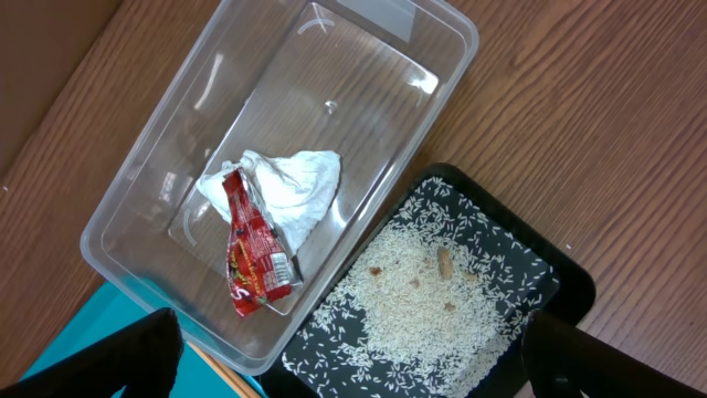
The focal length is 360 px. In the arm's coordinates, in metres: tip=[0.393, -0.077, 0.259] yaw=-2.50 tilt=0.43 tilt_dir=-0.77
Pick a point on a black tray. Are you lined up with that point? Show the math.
Black tray: pixel (568, 305)
Where the gripper would land: (370, 231)
Error right in the image ≈ 0.181 m
Error up in the image ≈ -0.063 m
Image right, in the arm's axes = (cos(yaw), sin(yaw)) = (cos(-2.50), sin(-2.50)) = (-0.801, -0.598)
Image up, in the arm's axes = (-sin(yaw), cos(yaw)) = (0.598, -0.801)
Move = error right · image right + error up · image up = 0.181 · (-0.801, -0.598) + (-0.063) · (0.598, -0.801) = (-0.183, -0.058) m
New position = tip + move = (0.393, -0.077) + (-0.183, -0.058) = (0.210, -0.135) m
Distance to move = √((-0.183)² + (-0.058)²) = 0.192 m
Lined up (within 0.02 m)? 0.192 ≥ 0.02, so no
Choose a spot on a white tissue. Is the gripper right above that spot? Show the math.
White tissue: pixel (295, 180)
Where the gripper would land: (370, 231)
Error right in the image ≈ -0.071 m
Error up in the image ≈ 0.050 m
Image right, in the arm's axes = (cos(yaw), sin(yaw)) = (cos(-2.50), sin(-2.50)) = (-0.801, -0.598)
Image up, in the arm's axes = (-sin(yaw), cos(yaw)) = (0.598, -0.801)
Move = error right · image right + error up · image up = -0.071 · (-0.801, -0.598) + 0.050 · (0.598, -0.801) = (0.087, 0.002) m
New position = tip + move = (0.393, -0.077) + (0.087, 0.002) = (0.480, -0.075) m
Distance to move = √(0.087² + 0.002²) = 0.087 m
Lined up (within 0.02 m)? 0.087 ≥ 0.02, so no
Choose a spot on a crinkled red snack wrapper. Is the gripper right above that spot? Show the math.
Crinkled red snack wrapper: pixel (261, 274)
Where the gripper would land: (370, 231)
Error right in the image ≈ -0.103 m
Error up in the image ≈ -0.041 m
Image right, in the arm's axes = (cos(yaw), sin(yaw)) = (cos(-2.50), sin(-2.50)) = (-0.801, -0.598)
Image up, in the arm's axes = (-sin(yaw), cos(yaw)) = (0.598, -0.801)
Move = error right · image right + error up · image up = -0.103 · (-0.801, -0.598) + (-0.041) · (0.598, -0.801) = (0.058, 0.094) m
New position = tip + move = (0.393, -0.077) + (0.058, 0.094) = (0.451, 0.017) m
Distance to move = √(0.058² + 0.094²) = 0.110 m
Lined up (within 0.02 m)? 0.110 ≥ 0.02, so no
